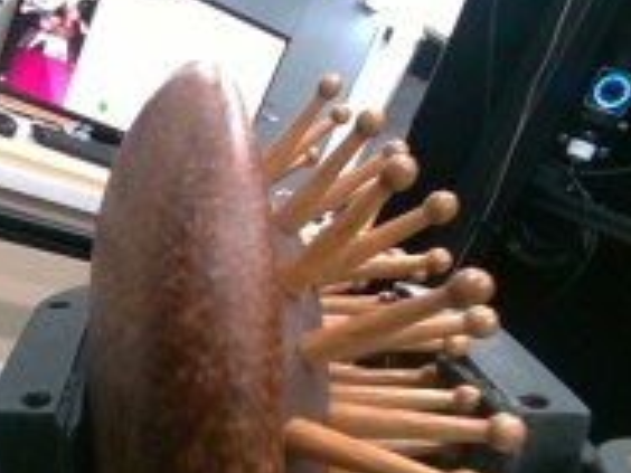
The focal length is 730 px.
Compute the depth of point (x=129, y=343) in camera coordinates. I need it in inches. approx. 2.7 inches
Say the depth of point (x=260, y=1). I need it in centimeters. approx. 489.1 centimeters
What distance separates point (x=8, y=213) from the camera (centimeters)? approx. 94.0 centimeters
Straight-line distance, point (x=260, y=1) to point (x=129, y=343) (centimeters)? approx. 507.2 centimeters
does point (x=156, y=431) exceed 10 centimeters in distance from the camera no
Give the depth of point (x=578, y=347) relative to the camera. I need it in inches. approx. 56.2 inches
